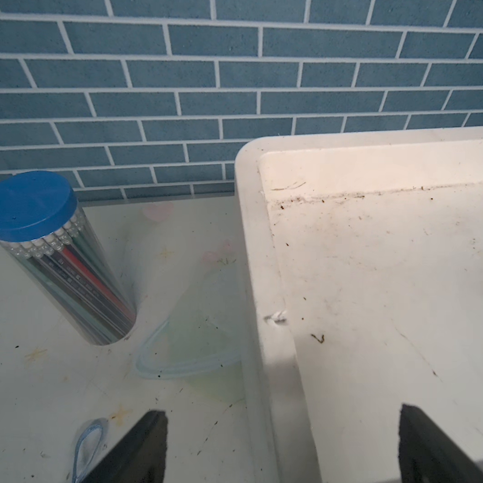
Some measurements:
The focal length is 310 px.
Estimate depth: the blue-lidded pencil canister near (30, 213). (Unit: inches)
The camera is 10 inches from the blue-lidded pencil canister near (30, 213).

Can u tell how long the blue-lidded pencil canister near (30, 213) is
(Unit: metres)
Looks like 0.20 metres.

